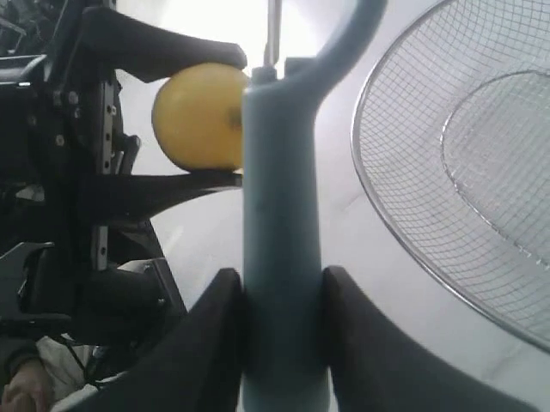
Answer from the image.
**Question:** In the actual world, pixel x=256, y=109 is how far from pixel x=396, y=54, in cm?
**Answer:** Best guess: 28.6 cm.

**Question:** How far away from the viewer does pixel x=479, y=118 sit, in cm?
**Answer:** The camera is 34.0 cm from pixel x=479, y=118.

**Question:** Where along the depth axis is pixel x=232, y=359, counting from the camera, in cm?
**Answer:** About 7.4 cm from the camera.

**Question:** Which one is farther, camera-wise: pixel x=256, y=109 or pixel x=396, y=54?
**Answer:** Pixel x=396, y=54 lies farther out.

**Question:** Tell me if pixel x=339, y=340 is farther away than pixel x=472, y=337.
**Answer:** No

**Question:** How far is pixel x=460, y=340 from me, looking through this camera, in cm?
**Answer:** I'd say 29.6 cm.

